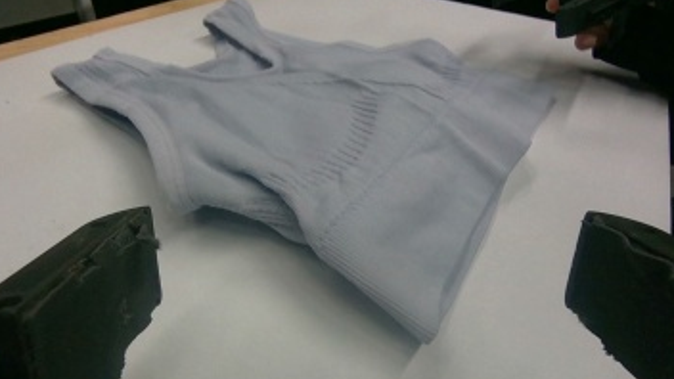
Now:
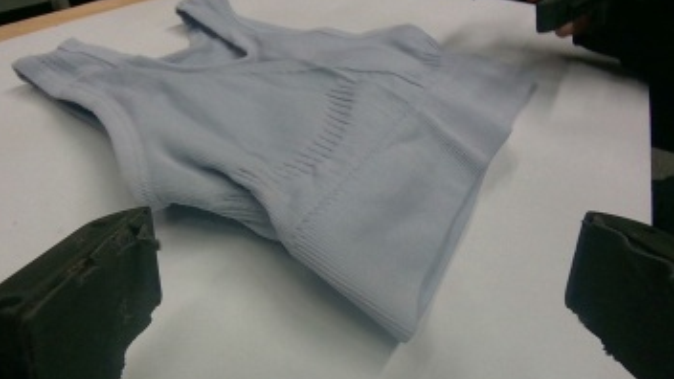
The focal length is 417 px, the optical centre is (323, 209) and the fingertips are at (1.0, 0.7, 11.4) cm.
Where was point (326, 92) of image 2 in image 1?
[350, 103]
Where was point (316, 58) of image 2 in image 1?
[340, 70]
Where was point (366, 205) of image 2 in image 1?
[390, 211]
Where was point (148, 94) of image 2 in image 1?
[180, 102]
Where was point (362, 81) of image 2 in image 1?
[386, 93]
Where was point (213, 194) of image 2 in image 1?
[244, 197]
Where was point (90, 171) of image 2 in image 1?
[125, 173]
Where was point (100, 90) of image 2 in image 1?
[135, 97]
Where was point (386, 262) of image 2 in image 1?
[409, 266]
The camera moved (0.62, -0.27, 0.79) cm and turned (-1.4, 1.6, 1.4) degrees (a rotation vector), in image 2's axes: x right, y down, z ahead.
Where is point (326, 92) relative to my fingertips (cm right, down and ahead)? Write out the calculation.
Match in image 1: (350, 103)
Lens distortion: small
With the camera's turn undone = (350, 103) rotated by (1.4, -1.6, -1.4) degrees = (336, 92)
Shift in x = 336 - 326 = 10 px
Pixels from centre = 336 - 323 = 13 px
Depth = (focal length * move right - pixels from centre * move ahead) / shift = (417 * 0.62 - 13 * 0.79) / 10 = (258.54 - 10.27) / 10 = 248.27 / 10 = 24.8 cm
Right of the camera = (x - centre x) * depth / focal length = (326 - 323) * 24.8 / 417 = 0.2 cm
Down from the camera = (y - centre y) * depth / focal length = (92 - 209) * 24.8 / 417 = -7.0 cm
Offset = (right, down, depth) - fingertips = (0.2, -7.0, 24.8) - (1.0, 0.7, 11.4) = (-0.8, -7.7, 13.4) cm
Between the fingers? no
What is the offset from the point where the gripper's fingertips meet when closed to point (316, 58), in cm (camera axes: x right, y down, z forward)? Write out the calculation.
Match in image 1: (340, 70)
Lens distortion: small
With the camera's turn undone = (340, 70) rotated by (1.4, -1.6, -1.4) degrees = (325, 58)
Shift in x = 325 - 316 = 9 px, too small to triangulate
Depth: about 32.0 cm
Right of the camera = (x - centre x) * depth / focal length = (316 - 323) * 32.0 / 417 = -0.5 cm
Down from the camera = (y - centre y) * depth / focal length = (58 - 209) * 32.0 / 417 = -11.6 cm
Offset = (right, down, depth) - fingertips = (-0.5, -11.6, 32.0) - (1.0, 0.7, 11.4) = (-1.5, -12.3, 20.6) cm
Between the fingers? no
